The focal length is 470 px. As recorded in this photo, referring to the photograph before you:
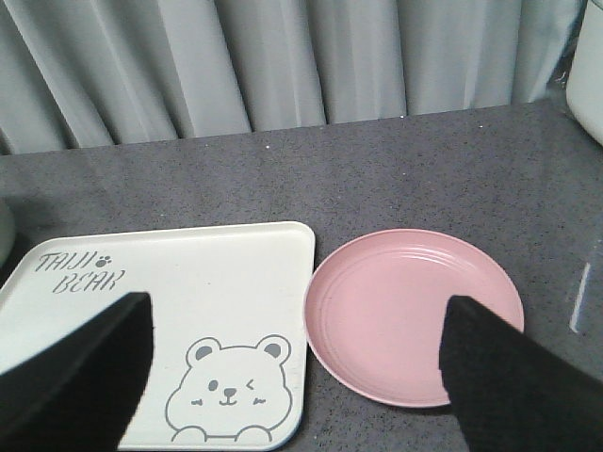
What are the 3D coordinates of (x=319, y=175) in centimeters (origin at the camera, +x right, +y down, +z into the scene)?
(2.7, -5.1, 66.2)

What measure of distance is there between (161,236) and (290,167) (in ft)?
0.691

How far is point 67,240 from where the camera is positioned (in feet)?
2.039

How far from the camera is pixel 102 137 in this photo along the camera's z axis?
0.825m

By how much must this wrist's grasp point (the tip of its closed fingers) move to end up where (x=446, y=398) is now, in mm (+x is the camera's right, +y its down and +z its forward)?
(116, 120, 255)

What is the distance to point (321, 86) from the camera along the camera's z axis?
73.8 cm

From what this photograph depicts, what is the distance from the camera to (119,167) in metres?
0.768

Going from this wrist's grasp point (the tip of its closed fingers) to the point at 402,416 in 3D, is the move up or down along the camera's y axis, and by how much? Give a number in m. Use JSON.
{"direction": "down", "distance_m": 0.139}

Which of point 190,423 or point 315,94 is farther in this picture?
point 315,94

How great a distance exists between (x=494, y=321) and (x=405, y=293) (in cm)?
38.0

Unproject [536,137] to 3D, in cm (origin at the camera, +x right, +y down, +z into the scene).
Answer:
(32.5, -10.4, 65.0)

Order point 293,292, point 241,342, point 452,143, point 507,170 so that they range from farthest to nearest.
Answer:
point 452,143
point 507,170
point 293,292
point 241,342

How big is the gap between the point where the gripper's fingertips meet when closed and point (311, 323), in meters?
0.335

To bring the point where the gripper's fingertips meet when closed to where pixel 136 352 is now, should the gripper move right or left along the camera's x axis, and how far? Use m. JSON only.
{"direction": "left", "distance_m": 0.038}

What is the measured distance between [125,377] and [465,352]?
76 millimetres

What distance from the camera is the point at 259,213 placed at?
617 mm

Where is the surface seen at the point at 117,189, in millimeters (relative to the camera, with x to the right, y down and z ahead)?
(-281, -34, 717)

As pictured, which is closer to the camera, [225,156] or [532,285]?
[532,285]

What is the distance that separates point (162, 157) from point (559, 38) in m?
0.616

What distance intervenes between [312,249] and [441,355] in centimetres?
40.5

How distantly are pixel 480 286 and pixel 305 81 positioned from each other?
41.4cm

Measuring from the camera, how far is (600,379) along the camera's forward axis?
38.7 cm

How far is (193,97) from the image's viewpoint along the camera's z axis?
0.753 meters

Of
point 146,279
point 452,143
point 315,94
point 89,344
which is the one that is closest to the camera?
point 89,344

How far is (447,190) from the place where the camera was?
593mm

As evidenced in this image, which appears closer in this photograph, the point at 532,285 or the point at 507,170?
the point at 532,285

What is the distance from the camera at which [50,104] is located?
2.642 feet
